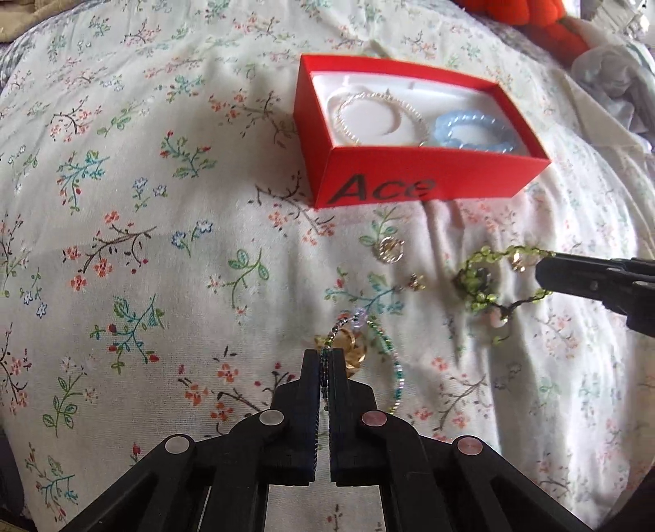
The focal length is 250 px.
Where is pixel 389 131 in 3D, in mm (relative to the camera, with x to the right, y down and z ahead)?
(40, -94, 178)

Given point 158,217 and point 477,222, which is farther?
point 477,222

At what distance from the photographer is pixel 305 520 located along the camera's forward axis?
0.364 feet

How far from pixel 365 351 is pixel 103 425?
0.148 m

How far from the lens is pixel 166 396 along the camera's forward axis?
12.2 cm

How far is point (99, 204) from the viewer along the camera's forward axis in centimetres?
14.7

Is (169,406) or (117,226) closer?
(169,406)

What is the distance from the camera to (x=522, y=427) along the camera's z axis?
0.147m

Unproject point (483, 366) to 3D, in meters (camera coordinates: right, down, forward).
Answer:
(0.098, 0.058, 0.166)

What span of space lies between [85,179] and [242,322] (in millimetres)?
154

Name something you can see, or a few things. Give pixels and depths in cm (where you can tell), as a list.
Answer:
- thin green-and-dark bead bracelet (389, 360)
- clear bead bracelet (375, 116)
- gold ring (353, 346)
- red box (409, 182): 17.7 cm
- blue bead bracelet (470, 131)
- green bead bracelet (479, 282)

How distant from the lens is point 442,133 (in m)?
0.178

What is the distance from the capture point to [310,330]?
0.156 meters

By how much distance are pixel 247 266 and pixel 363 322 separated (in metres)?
0.070

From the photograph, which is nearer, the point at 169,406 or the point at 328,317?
the point at 169,406

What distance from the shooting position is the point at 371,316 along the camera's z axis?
16.5 cm

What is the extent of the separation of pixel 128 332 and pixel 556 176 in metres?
0.407

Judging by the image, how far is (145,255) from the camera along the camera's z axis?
143mm
